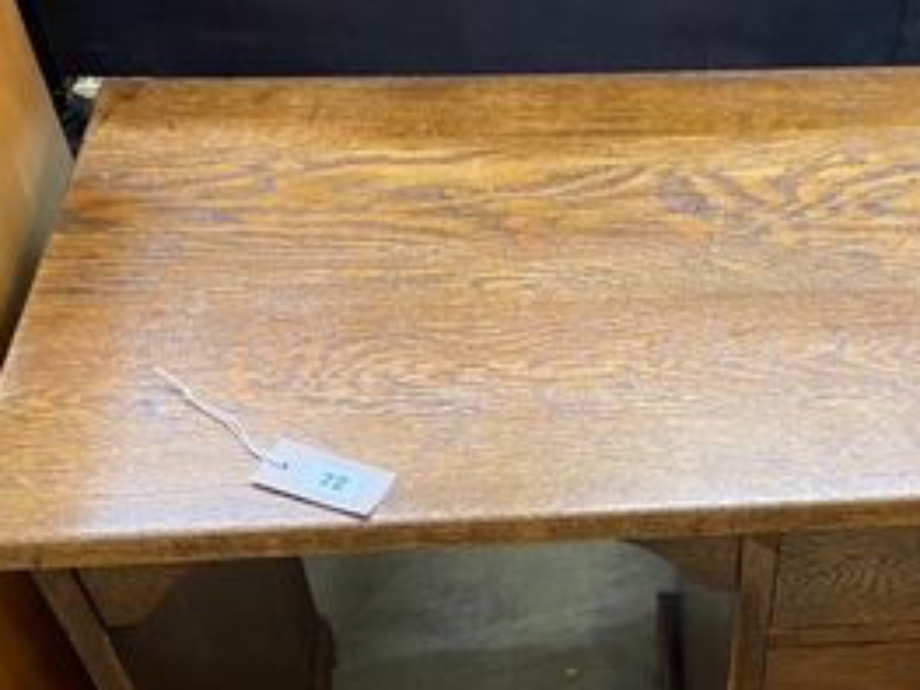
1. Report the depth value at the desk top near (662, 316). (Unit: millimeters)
1160
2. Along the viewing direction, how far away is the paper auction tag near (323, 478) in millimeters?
1056
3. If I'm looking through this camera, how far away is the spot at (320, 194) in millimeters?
1223
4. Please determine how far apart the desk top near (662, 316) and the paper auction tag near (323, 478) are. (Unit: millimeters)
256
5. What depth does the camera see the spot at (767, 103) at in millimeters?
1312
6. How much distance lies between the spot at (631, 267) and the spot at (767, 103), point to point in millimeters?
216
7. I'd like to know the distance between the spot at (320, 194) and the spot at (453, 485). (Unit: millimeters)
293
